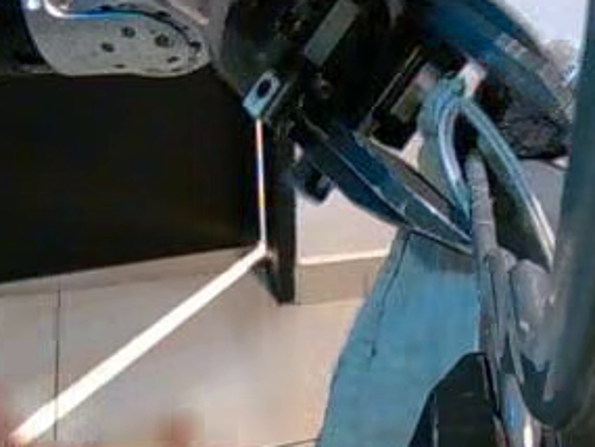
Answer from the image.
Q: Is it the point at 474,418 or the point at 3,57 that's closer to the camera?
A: point at 474,418
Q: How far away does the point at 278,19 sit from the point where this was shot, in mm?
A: 229
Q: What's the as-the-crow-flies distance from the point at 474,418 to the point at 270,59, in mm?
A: 165
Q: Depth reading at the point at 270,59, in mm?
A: 229
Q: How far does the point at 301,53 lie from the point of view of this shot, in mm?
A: 224
